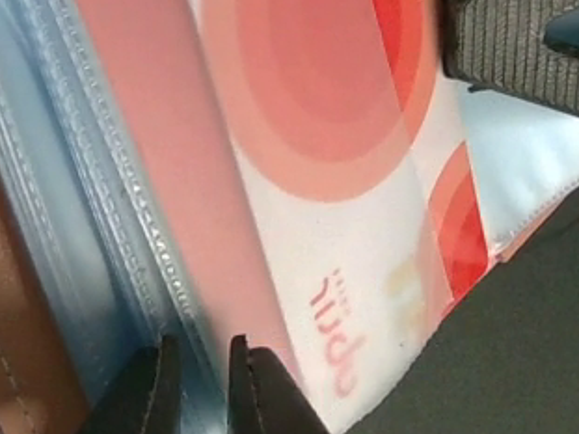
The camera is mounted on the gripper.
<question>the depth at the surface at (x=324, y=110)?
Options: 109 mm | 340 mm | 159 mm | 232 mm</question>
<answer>109 mm</answer>
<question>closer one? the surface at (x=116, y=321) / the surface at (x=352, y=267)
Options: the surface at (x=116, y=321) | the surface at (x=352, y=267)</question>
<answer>the surface at (x=116, y=321)</answer>
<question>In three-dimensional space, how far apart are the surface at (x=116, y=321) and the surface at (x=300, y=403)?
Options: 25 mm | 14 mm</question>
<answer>25 mm</answer>
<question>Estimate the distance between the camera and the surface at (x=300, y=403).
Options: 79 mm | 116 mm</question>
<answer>79 mm</answer>
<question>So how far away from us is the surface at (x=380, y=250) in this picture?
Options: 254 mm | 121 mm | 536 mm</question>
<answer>121 mm</answer>
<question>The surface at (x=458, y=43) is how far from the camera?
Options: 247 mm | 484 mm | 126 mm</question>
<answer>126 mm</answer>
